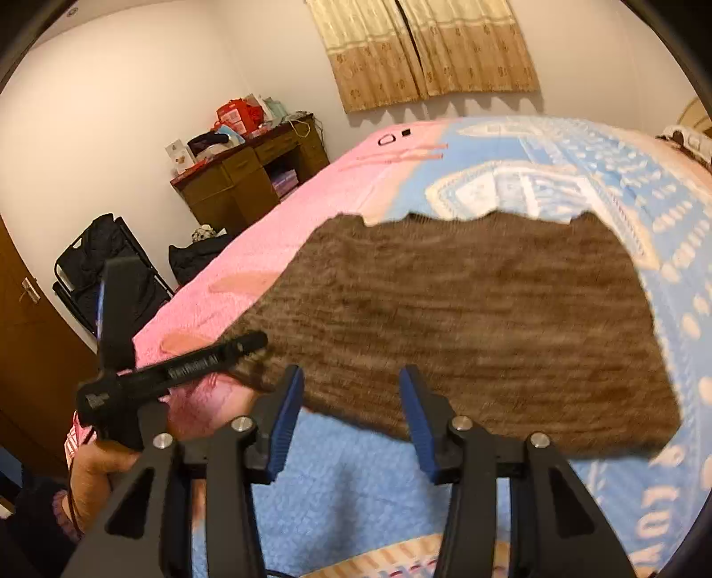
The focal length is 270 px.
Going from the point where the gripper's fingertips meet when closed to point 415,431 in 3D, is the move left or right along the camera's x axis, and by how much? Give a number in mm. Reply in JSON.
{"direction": "right", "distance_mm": 23}

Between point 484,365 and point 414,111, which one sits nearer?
point 484,365

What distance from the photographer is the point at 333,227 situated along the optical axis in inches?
13.25

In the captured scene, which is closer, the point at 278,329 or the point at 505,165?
the point at 278,329

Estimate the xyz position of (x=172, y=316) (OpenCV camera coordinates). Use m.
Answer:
(-0.279, 0.020, 0.374)

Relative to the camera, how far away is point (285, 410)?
8.9 centimetres

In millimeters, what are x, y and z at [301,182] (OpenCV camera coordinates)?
(-369, -978, 2020)

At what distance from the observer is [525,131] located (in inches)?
22.86

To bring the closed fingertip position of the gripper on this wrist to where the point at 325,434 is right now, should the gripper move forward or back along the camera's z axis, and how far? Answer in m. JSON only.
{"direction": "forward", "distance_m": 0.038}

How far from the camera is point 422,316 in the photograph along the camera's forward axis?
20.6cm

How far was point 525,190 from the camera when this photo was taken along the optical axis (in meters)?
0.321

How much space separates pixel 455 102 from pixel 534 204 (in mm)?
1805

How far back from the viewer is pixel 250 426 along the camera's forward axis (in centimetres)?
7.5

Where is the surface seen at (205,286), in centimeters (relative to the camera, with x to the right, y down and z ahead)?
(-23.1, -2.9, 40.6)

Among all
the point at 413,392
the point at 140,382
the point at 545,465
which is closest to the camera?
the point at 545,465

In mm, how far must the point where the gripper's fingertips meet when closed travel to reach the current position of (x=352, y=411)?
52

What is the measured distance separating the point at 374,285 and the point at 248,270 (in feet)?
0.717

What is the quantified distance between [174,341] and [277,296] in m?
0.170

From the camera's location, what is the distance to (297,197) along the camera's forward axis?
1.930 ft

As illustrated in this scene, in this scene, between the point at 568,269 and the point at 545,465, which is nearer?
the point at 545,465

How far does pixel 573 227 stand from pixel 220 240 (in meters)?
1.749

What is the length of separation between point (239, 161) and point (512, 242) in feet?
5.232

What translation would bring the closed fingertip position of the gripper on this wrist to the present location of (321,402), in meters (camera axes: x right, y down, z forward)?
(-0.019, 0.032, 0.052)

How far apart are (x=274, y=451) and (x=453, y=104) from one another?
2162mm

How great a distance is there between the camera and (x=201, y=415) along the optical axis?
0.687ft

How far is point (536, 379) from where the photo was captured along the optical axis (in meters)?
0.140

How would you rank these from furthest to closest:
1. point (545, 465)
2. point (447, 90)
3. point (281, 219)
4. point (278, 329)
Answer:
1. point (447, 90)
2. point (281, 219)
3. point (278, 329)
4. point (545, 465)
